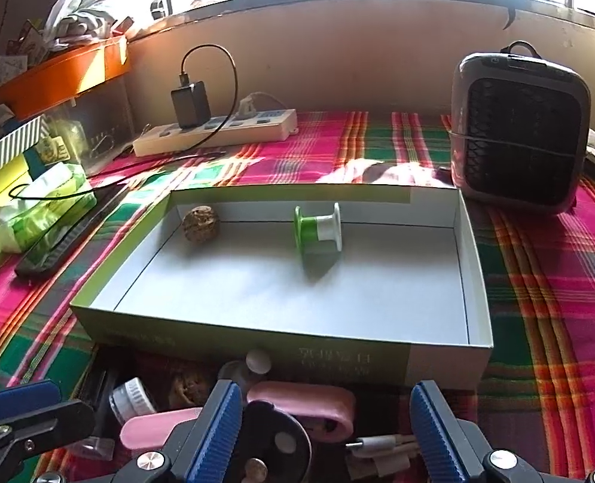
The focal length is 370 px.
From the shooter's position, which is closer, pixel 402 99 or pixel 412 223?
pixel 412 223

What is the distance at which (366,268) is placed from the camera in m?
0.242

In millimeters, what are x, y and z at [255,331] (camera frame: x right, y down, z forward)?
(-19, 40, 163)

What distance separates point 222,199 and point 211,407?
22.8 centimetres

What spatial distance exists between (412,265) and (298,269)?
7.7 cm

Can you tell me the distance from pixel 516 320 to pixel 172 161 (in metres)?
0.452

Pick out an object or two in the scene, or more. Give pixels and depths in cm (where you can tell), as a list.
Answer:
- white cable [384, 449]
- small fan heater [519, 134]: 24.1 cm
- disc [272, 456]: 12.8 cm

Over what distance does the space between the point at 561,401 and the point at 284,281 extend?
184 millimetres

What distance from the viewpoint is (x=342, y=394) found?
0.149 m

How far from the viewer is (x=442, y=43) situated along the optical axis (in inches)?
19.30

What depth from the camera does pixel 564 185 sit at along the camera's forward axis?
239 mm

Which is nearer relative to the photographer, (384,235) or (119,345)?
(119,345)

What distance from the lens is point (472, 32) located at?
0.464 m

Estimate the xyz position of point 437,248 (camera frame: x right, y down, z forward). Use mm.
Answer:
(99, 3, 248)

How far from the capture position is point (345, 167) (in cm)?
38.0

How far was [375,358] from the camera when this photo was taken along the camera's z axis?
0.153 metres

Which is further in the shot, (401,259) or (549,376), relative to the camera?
(401,259)

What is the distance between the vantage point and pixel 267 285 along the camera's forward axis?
242mm
